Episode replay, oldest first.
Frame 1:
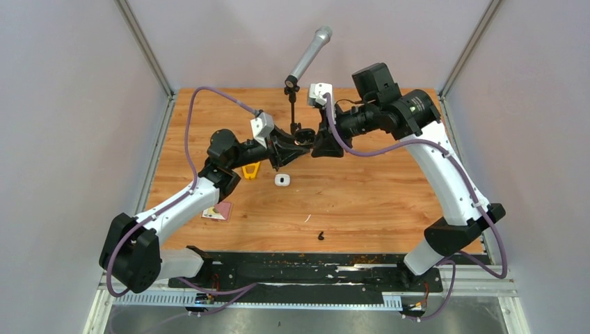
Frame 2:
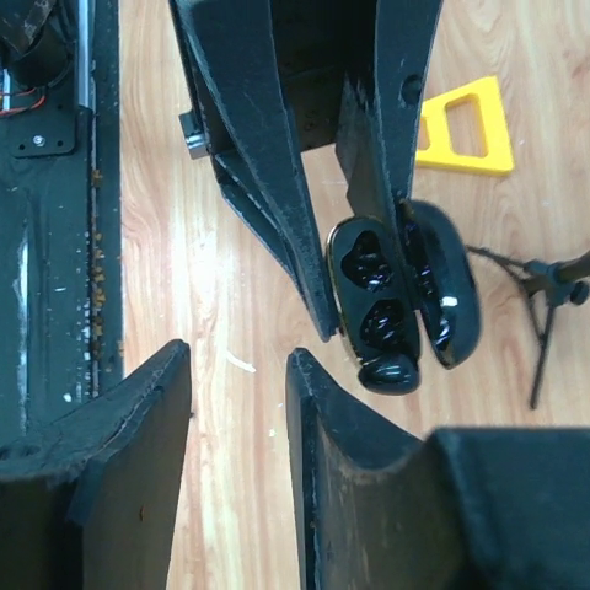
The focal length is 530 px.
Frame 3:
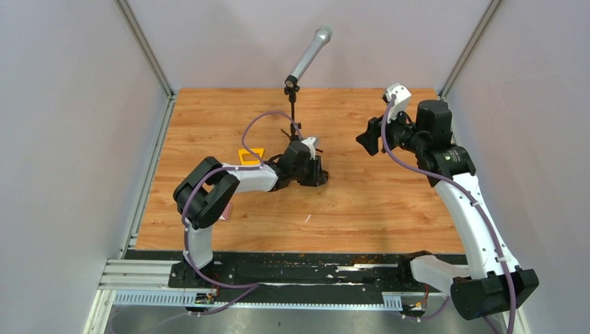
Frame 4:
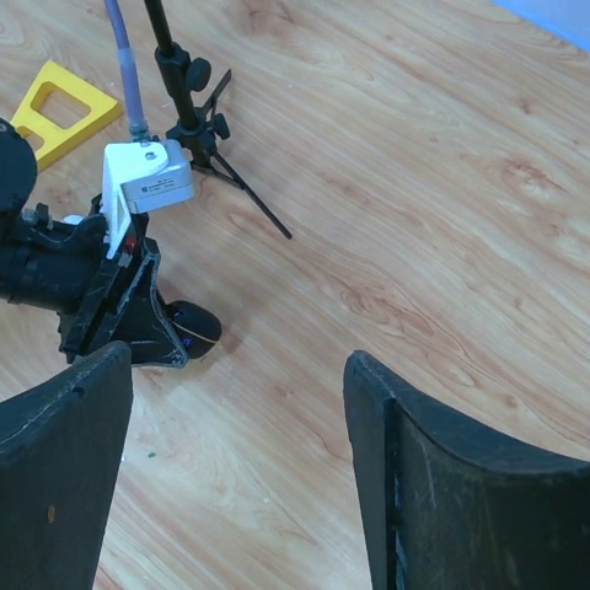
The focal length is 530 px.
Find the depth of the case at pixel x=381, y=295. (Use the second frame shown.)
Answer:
Estimated at 6.5 inches.
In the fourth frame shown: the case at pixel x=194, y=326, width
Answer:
My estimate is 1.3 inches.
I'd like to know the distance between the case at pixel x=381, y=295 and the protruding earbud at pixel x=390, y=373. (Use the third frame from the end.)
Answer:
approx 0.9 inches
